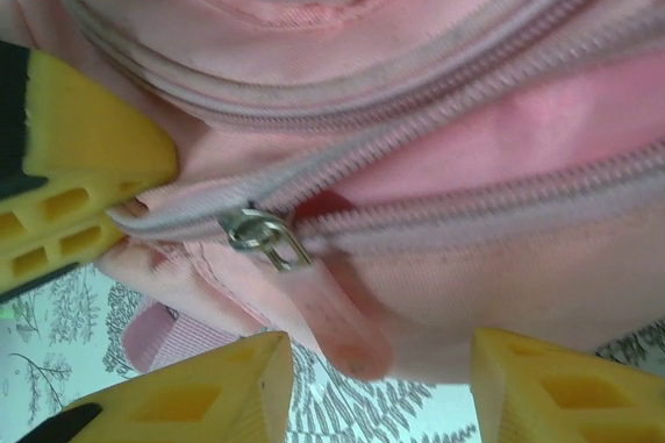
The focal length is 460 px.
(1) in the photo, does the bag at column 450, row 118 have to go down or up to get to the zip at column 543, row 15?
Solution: Up.
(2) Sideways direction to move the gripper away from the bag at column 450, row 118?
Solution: Left.
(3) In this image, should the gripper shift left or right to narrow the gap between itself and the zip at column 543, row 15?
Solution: Right.
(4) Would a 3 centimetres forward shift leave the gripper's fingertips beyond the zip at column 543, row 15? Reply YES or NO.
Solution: YES.
